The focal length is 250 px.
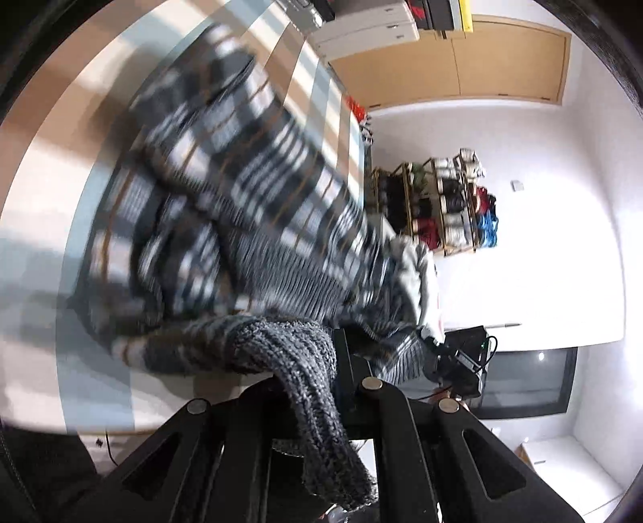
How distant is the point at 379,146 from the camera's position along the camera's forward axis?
1838 millimetres

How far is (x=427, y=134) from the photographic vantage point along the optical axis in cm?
165.5

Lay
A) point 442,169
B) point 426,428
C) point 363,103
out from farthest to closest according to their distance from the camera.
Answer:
point 363,103 > point 442,169 > point 426,428

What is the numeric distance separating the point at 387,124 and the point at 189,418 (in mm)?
2348

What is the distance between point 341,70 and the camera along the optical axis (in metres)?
1.582

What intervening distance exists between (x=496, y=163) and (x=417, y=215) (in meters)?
0.848

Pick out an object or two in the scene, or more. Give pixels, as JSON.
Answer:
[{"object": "tabletop", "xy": [52, 193]}, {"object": "garment", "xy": [256, 193]}]

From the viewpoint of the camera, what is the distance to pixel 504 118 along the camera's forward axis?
1.348m

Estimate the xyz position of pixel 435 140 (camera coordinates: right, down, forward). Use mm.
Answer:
(907, -1070, 1615)

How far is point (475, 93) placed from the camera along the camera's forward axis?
4.770 feet

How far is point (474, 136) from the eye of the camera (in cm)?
146.7

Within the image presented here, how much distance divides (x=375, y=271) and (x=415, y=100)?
2264mm

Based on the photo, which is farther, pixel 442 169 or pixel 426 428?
pixel 442 169

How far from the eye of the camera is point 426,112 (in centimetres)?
169.5

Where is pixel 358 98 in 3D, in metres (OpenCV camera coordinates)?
(0.348, -1.671, 1.913)

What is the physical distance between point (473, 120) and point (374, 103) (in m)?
0.960

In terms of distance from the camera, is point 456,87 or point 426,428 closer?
point 426,428

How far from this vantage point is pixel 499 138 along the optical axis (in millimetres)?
1367
